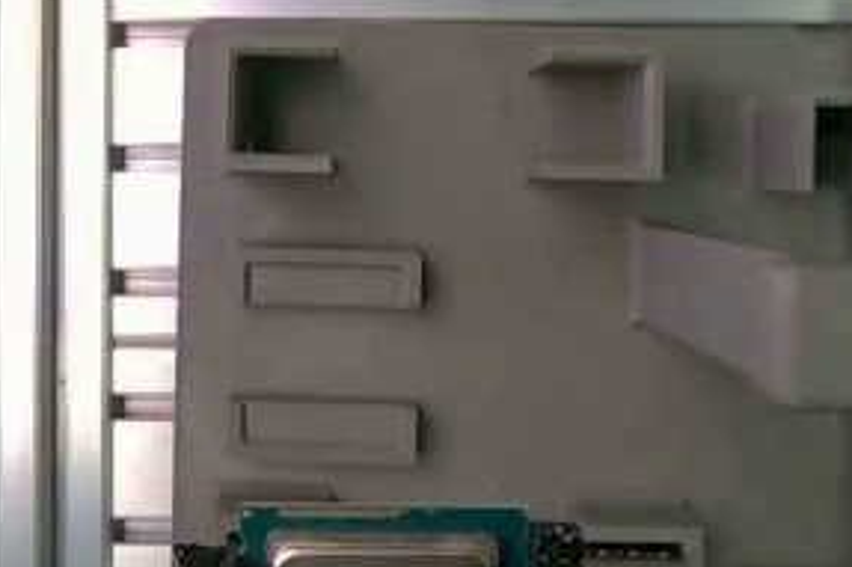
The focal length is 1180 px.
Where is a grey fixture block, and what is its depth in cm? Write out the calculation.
Location: (820, 333)
Endpoints: (759, 386), (783, 257)
Size in the image = √((783 - 759)² + (386 - 257)²) = 131 px
Real size ≈ 2.7 cm
Distance = focal length × real size / size in the image = 1180 × 2.7 / 131 = 24.3 cm
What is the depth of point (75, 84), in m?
0.379
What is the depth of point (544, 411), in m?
0.369
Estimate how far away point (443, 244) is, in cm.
37.0
